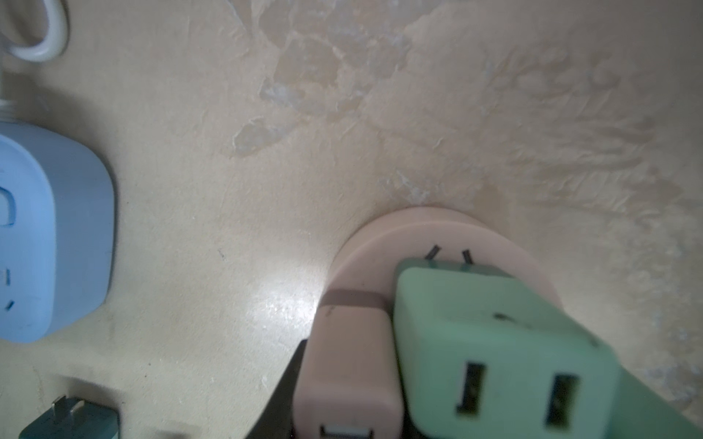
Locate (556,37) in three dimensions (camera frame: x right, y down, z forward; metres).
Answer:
(0.085, -0.068, 0.100)

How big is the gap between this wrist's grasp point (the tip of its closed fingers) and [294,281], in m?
0.051

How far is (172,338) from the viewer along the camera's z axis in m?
0.148

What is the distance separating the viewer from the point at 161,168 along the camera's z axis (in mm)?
127

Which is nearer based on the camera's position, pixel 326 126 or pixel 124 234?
pixel 326 126

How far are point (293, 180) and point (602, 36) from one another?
5.53 inches

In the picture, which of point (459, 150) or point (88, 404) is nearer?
point (459, 150)

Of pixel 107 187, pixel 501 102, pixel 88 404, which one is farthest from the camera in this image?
pixel 88 404

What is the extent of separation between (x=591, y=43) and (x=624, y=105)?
1.11 inches

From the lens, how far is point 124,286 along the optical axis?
144 mm

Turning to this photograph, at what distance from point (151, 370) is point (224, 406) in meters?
0.051

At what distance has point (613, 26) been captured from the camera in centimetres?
9.8

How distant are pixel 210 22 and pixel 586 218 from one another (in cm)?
19.0

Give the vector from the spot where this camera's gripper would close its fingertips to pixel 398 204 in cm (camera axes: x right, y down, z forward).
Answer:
(2.4, -5.7, 2.4)

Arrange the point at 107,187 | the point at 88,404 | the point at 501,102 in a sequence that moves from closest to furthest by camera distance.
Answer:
1. the point at 501,102
2. the point at 107,187
3. the point at 88,404

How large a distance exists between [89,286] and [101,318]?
0.034 m

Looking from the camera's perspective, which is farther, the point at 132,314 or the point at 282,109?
the point at 132,314

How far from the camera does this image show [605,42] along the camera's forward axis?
0.325 ft

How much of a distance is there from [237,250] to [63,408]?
0.521 ft

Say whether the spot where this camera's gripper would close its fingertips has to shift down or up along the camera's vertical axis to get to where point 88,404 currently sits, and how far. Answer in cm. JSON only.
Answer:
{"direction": "down", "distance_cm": 6.5}

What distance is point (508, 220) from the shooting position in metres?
0.116

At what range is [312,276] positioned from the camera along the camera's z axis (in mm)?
131

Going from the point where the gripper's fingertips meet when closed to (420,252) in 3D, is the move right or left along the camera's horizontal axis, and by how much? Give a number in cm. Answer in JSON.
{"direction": "right", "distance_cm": 2.7}

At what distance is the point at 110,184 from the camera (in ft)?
0.427

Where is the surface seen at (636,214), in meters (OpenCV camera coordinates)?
(0.130, -0.001, 0.111)

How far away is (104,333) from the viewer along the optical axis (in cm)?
15.2

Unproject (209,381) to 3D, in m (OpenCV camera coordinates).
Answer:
(-0.085, 0.094, 0.152)
